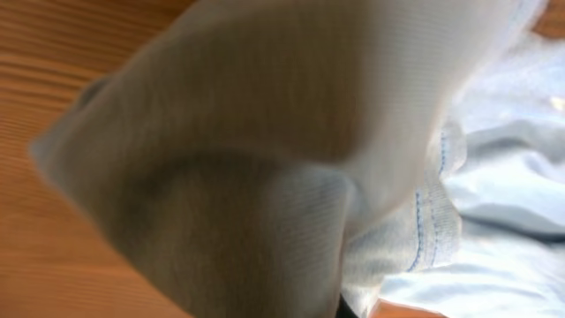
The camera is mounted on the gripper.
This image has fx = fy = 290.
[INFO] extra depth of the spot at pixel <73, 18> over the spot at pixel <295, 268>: 6.3 centimetres.
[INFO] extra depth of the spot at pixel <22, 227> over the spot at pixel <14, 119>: 4.2 centimetres.
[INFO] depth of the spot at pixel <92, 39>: 13.8 centimetres.
